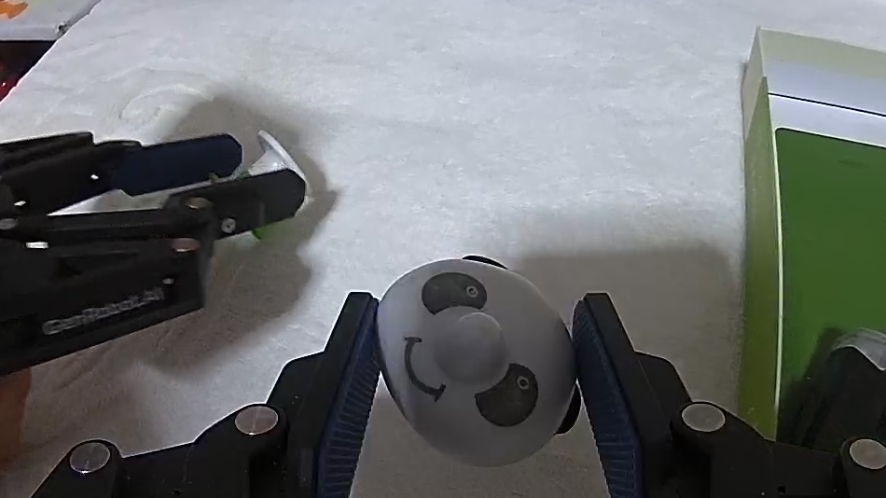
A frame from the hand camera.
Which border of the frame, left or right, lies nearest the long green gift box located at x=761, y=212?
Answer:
right
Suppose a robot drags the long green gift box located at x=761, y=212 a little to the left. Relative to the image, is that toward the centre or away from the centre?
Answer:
toward the centre
